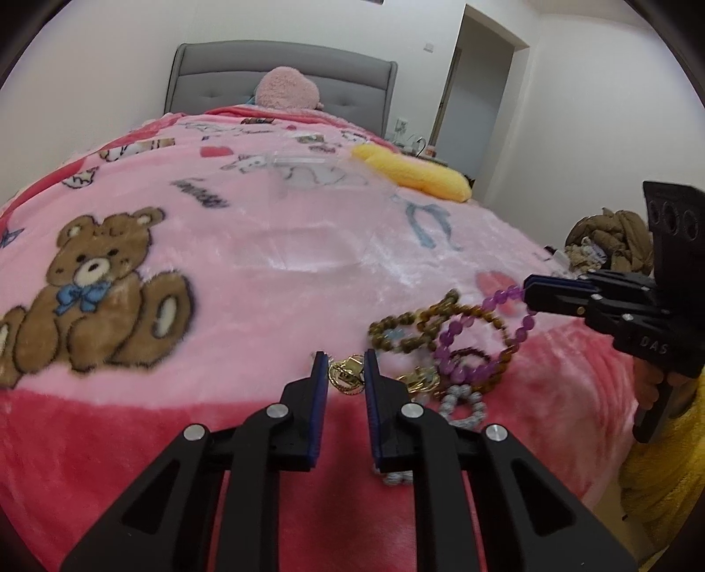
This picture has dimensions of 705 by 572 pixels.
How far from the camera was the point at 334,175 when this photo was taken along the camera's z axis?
47.6 centimetres

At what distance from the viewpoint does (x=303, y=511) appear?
0.288 feet

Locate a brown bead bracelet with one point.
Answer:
(398,332)

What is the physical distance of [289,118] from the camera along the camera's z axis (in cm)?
120.3

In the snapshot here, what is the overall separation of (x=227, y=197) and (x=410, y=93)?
2021mm

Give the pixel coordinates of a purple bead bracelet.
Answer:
[454, 331]

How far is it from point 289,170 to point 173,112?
63.67 inches

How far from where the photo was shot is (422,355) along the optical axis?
6.88 inches

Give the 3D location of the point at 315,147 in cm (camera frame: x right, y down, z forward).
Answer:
(-9.8, -43.6, 70.5)

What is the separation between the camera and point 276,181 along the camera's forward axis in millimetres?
373

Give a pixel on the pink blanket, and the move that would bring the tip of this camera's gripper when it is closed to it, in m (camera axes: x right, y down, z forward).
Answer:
(264,286), offset (-0.060, -0.042, 0.057)

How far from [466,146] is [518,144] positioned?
133.2 centimetres

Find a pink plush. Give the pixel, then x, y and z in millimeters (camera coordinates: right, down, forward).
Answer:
(286, 88), at (-372, -1236, 1229)

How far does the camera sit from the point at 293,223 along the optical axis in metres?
0.276

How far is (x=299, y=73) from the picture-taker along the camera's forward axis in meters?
1.229

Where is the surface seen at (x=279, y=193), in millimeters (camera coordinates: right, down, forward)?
(-93, -137, 336)

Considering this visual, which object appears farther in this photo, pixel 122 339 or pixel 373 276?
pixel 373 276

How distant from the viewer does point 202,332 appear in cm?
14.5

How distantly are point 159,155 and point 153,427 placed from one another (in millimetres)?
546

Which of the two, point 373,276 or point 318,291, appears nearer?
point 318,291

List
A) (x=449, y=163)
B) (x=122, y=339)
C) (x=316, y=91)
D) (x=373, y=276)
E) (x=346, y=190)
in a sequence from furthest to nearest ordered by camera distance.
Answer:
(x=449, y=163), (x=316, y=91), (x=346, y=190), (x=373, y=276), (x=122, y=339)
